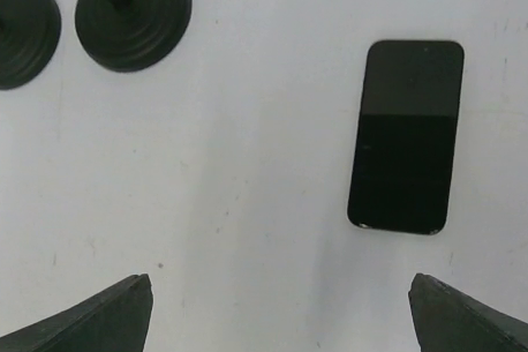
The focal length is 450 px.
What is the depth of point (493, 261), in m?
0.31
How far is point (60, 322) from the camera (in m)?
0.10
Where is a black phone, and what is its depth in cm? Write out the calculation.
Pixel: (407, 135)
Endpoints: (394, 231), (417, 40)
Apparent size = √((417 - 394)² + (231 - 40)²) = 192 px
Real size ≈ 14.8 cm
Depth = focal length × real size / apparent size = 450 × 14.8 / 192 = 34.7 cm
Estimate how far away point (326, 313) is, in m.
0.34
